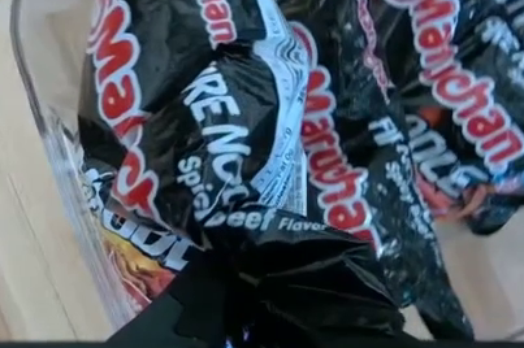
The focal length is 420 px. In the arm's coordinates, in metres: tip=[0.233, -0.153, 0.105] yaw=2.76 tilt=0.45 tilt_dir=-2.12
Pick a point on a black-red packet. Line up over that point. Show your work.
Black-red packet: at (219, 144)
Where the gripper would land: (244, 256)
Error right in the picture ≈ -0.009 m
Error up in the picture ≈ 0.025 m
Picture right, in the arm's axes = (cos(yaw), sin(yaw)) = (cos(2.76), sin(2.76)) = (-0.928, 0.372)
Picture up, in the arm's axes = (-sin(yaw), cos(yaw)) = (-0.372, -0.928)
Move = error right × picture right + error up × picture up = -0.009 × (-0.928, 0.372) + 0.025 × (-0.372, -0.928) = (-0.001, -0.027) m
Goal = tip + move = (0.233, -0.153) + (-0.001, -0.027) = (0.232, -0.180) m
Distance to move = √((-0.001)² + (-0.027)²) = 0.027 m
Already lined up (within 0.02 m)? 0.027 ≥ 0.02, so no
